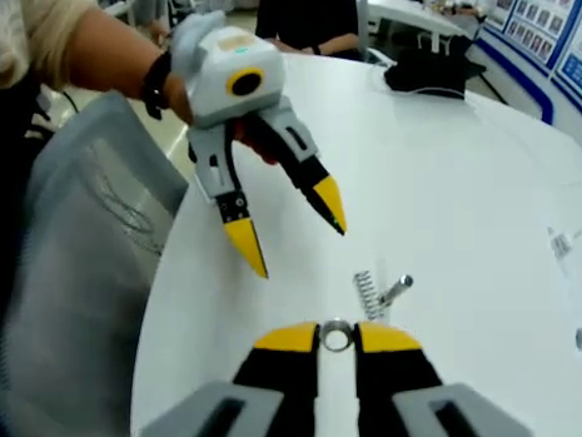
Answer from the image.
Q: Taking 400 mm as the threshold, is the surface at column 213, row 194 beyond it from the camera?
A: Nope
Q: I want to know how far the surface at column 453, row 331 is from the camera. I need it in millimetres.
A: 226 mm
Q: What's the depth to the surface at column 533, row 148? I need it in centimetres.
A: 43.8 cm
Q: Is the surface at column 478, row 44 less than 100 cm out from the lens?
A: Nope
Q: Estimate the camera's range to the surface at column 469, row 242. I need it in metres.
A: 0.289 m
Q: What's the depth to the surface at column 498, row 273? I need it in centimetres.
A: 26.1 cm
